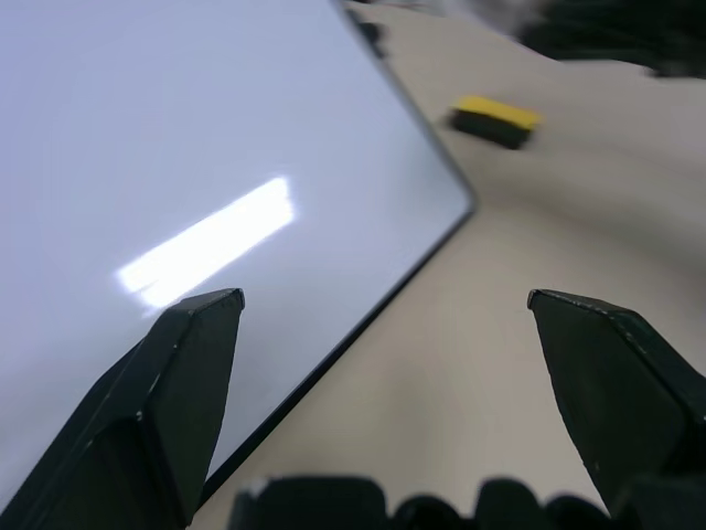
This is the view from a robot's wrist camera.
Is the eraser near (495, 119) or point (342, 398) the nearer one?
point (342, 398)
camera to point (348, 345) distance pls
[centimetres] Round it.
19
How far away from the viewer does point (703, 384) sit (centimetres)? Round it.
6
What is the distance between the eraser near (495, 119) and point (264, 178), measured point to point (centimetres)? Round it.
23
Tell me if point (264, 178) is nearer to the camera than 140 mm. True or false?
False.
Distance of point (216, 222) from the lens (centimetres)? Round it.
17
